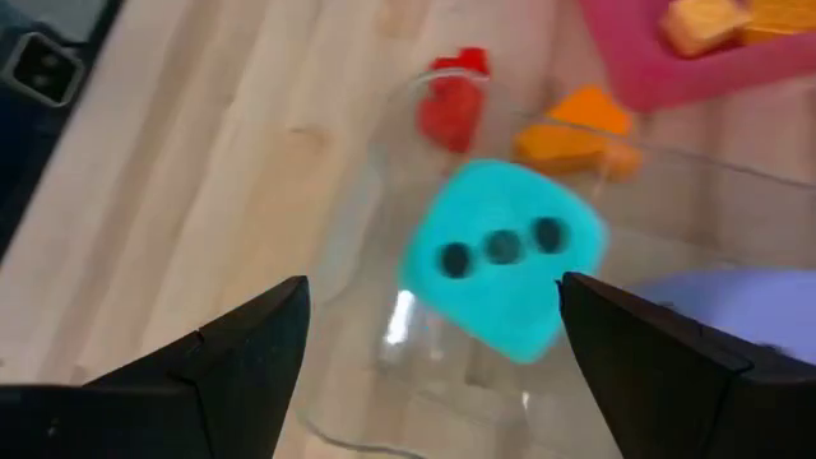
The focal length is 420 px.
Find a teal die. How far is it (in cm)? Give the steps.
Pixel: (502, 255)
Edge pixels: (460, 325), (548, 180)
Apparent size = √((548 - 460)² + (325 - 180)²) = 170 px
Physical size ≈ 7.9 cm
Distance = focal length × physical size / apparent size = 420 × 7.9 / 170 = 19.5 cm
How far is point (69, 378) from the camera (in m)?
0.288
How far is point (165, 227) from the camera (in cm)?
30.9
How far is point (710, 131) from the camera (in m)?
0.276
